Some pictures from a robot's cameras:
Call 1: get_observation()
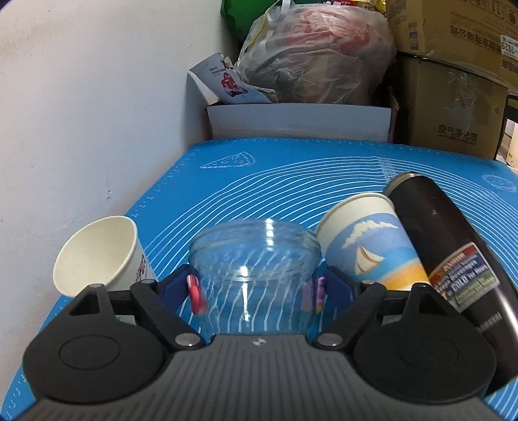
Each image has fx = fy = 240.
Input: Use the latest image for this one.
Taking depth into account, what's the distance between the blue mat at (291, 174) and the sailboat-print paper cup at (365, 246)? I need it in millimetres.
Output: 206 millimeters.
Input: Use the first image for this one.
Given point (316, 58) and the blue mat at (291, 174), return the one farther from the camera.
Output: Point (316, 58).
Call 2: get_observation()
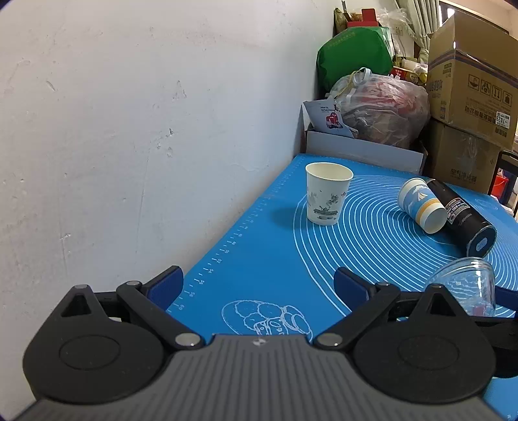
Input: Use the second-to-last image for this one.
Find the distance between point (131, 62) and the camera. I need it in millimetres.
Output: 275 millimeters.
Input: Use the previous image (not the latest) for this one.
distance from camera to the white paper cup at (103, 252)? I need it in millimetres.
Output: 145 millimeters.
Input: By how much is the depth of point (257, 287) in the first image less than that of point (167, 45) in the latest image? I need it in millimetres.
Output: 67 millimeters.
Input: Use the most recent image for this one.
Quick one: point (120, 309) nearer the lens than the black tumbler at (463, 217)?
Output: Yes.
